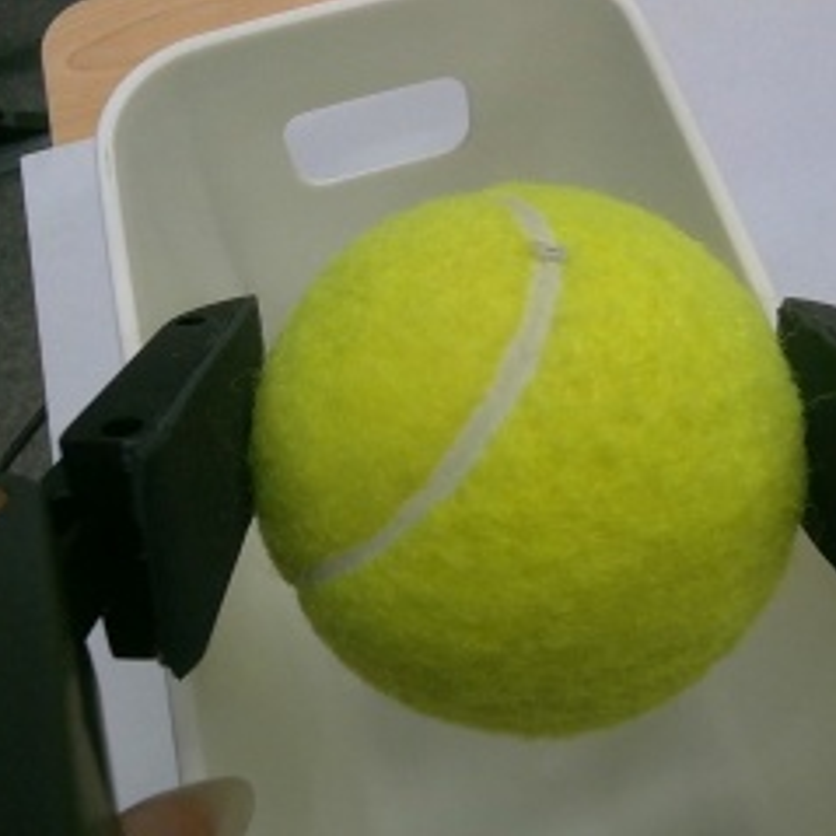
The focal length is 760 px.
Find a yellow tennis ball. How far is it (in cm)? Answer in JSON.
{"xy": [526, 424], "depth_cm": 6.1}
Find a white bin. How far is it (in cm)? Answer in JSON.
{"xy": [508, 85], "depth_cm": 15.9}
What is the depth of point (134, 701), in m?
0.193
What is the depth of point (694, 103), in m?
0.247
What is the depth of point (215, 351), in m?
0.087
